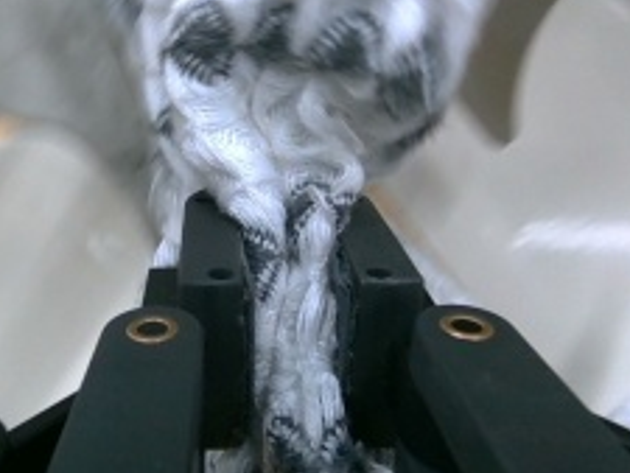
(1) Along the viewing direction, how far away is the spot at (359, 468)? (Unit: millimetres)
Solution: 86
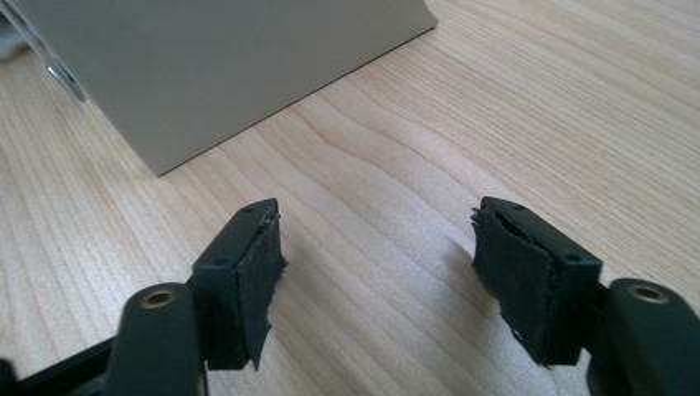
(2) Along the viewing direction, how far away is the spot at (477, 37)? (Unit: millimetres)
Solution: 164
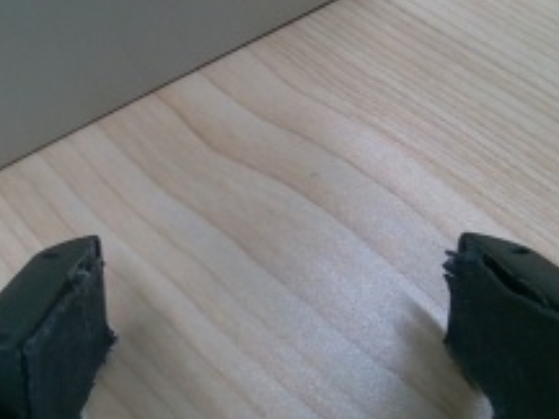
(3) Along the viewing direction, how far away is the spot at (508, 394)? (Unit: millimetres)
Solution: 79
